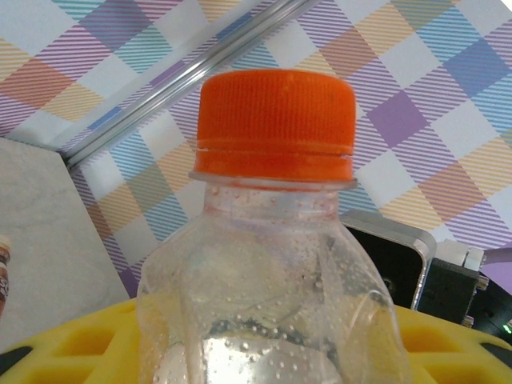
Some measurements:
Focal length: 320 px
Camera-to-orange cap located at x=276, y=120 range? Report lengths in inches.

Around 2.6 inches.

how long is the thing, the orange cap located at x=276, y=120
Report lengths in inches.

Around 1.5 inches.

How far should the jaws open to grab the orange cap located at x=276, y=120? Report lengths in inches.

Around 0.9 inches.

